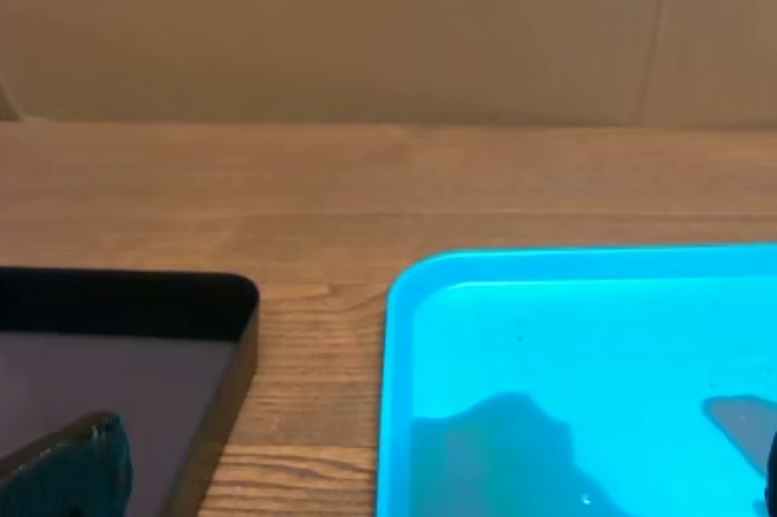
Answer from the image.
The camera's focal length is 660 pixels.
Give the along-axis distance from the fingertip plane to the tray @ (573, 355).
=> 20.7 cm
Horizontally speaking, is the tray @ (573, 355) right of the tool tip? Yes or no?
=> Yes
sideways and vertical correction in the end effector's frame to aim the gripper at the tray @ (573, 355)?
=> Right 6.4 cm, then down 14.7 cm
